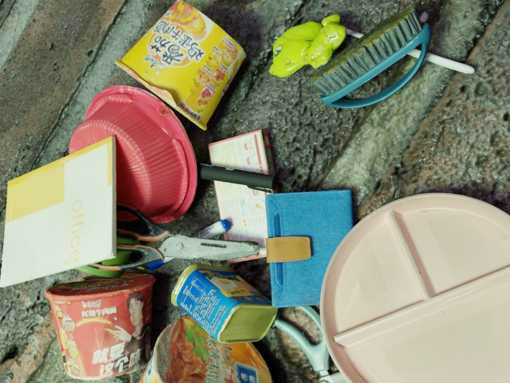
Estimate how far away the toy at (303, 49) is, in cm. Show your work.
Opposite edges: (272, 55), (347, 33)
True span across the line of sight ≈ 9.3 cm
Apparent span = √((347 − 272)² + (55 − 33)²) = 78 px
Focal length ≈ 550 px
Distance = focal length × true span / apparent span = 550 × 9.3 / 78 = 65.6 cm
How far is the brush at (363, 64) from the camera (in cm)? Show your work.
Opposite edges: (323, 103), (428, 24)
True span across the line of sight ≈ 14.8 cm
Apparent span = √((428 − 323)² + (103 − 24)²) = 131 px
Distance = focal length × true span / apparent span = 550 × 14.8 / 131 = 62.1 cm
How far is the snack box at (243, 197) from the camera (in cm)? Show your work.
Opposite edges: (237, 135), (256, 258)
True span across the line of sight ≈ 15.7 cm
Apparent span = √((256 − 237)² + (258 − 135)²) = 124 px
Distance = focal length × true span / apparent span = 550 × 15.7 / 124 = 69.6 cm
